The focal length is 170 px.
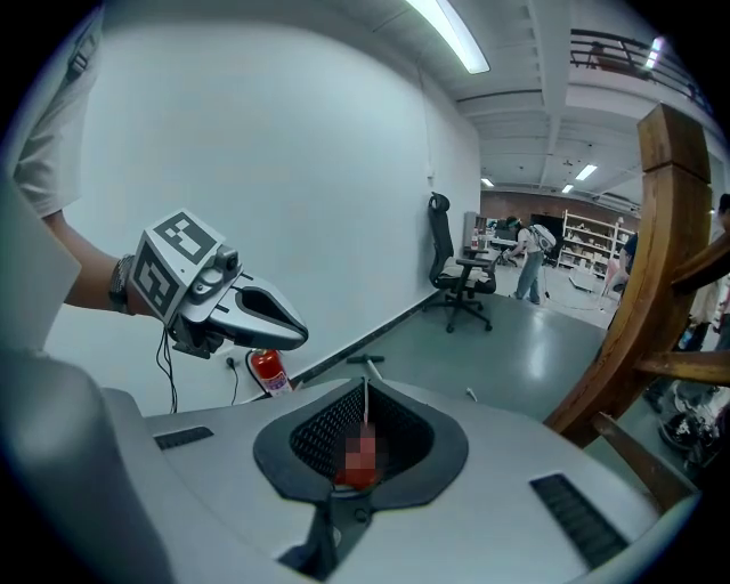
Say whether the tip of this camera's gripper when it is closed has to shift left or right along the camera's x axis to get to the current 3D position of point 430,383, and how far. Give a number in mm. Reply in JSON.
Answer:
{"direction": "right", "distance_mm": 390}

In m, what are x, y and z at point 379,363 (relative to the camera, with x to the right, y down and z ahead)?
(0.074, 0.481, 1.149)

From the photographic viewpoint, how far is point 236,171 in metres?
0.492

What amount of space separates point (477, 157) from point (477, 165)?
145 mm

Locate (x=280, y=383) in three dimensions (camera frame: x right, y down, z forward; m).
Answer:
(-0.417, 0.423, 0.709)

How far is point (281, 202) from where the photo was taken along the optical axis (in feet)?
2.156

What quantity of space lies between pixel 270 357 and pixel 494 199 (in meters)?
7.308

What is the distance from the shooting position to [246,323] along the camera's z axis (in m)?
0.150

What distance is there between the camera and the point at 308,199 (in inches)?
28.89

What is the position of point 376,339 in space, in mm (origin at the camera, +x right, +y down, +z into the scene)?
(69, 371, 1385)

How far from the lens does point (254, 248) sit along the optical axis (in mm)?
639

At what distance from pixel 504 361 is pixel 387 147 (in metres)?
1.714

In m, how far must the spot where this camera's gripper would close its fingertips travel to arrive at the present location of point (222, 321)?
0.136

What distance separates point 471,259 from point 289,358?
1.818 m

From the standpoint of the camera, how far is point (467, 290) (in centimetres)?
130.1

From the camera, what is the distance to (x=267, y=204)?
2.039 ft

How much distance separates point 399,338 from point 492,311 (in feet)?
3.760

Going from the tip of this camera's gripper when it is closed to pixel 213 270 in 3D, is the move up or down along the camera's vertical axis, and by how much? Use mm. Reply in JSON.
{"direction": "up", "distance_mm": 77}

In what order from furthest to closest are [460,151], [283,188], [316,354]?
[460,151] → [316,354] → [283,188]

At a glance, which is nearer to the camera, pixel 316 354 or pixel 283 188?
pixel 283 188

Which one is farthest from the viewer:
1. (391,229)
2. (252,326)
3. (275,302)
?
(391,229)

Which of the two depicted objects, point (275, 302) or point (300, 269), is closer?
point (275, 302)

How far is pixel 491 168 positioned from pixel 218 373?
631.3 cm

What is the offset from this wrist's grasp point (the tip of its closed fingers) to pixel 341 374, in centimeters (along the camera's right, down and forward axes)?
(-16.9, 47.3, 95.2)

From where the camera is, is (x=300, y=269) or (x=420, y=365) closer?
(x=300, y=269)

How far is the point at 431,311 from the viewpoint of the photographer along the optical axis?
1.736m

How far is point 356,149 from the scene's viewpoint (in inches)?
31.87
